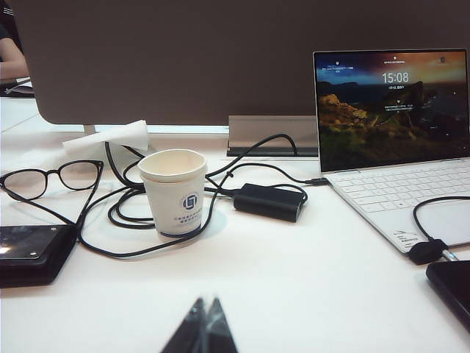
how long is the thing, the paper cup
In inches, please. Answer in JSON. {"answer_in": 3.9}
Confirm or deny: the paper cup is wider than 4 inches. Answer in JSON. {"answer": false}
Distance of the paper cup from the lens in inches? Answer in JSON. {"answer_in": 14.0}
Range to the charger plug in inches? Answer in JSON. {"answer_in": 14.2}
